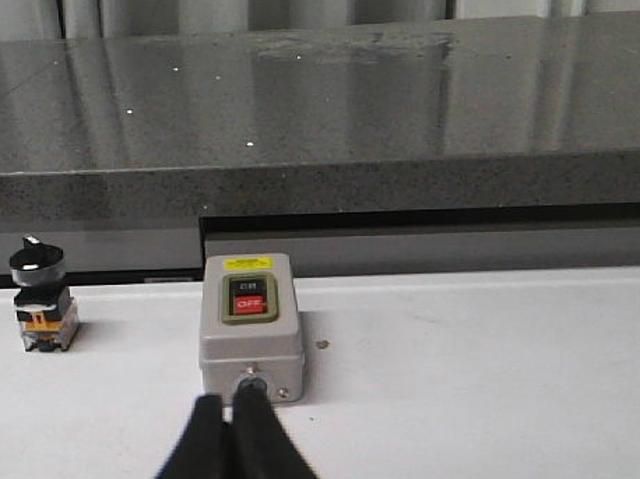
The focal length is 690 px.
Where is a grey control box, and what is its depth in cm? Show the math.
Position in the image: (250, 328)
Edge pixels: (201, 329), (300, 327)
Size in pixels = √((300 - 201)² + (329 - 327)²) = 99 px
Actual size ≈ 5.5 cm
Depth = focal length · actual size / size in pixels = 690 · 5.5 / 99 = 38.3 cm
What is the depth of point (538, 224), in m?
0.51
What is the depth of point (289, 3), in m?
1.09
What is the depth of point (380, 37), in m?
0.89
